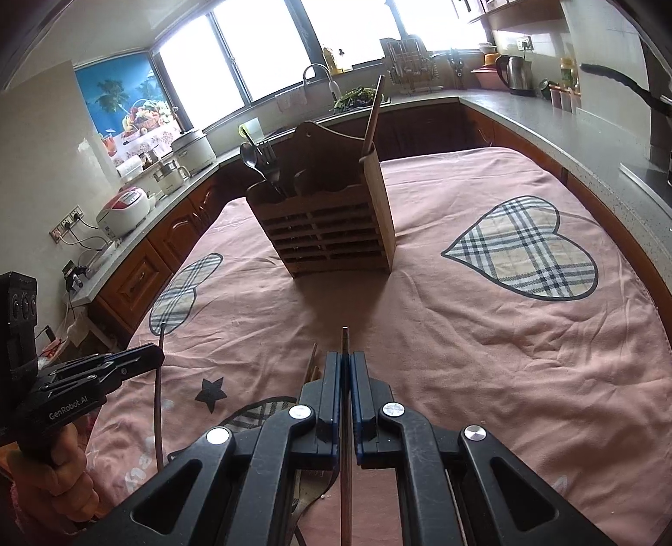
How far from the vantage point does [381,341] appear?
0.806 feet

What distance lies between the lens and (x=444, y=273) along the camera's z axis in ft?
0.929

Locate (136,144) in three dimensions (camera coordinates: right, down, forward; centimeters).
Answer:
(-156.9, -105.0, 147.9)

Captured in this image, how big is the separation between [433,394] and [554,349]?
119 millimetres

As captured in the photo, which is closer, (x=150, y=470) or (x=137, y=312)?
(x=150, y=470)

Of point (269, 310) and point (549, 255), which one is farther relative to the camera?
point (269, 310)

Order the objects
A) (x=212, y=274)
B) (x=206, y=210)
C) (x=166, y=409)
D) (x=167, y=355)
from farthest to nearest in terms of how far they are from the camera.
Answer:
(x=206, y=210) > (x=212, y=274) > (x=167, y=355) > (x=166, y=409)

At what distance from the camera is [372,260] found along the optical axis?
31.4 centimetres

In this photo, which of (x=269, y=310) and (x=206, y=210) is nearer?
(x=269, y=310)

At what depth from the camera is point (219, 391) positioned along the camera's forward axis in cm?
25.7

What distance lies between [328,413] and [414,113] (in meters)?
1.387

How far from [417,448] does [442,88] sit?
5.917 feet

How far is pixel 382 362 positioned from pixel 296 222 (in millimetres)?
181

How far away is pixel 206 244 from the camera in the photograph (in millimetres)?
588

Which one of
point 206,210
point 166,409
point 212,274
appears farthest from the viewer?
point 206,210

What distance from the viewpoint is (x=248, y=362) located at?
278 mm

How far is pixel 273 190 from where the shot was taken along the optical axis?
0.318 m

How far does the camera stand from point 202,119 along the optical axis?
1.968 meters

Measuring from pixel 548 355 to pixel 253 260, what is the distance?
43.5 cm

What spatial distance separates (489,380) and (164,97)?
2865 mm

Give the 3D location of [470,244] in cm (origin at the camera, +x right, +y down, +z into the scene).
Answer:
(16.8, -3.8, 30.3)

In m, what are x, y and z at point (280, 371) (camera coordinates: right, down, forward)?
(-0.058, 0.100, 0.256)

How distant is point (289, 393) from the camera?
0.766ft
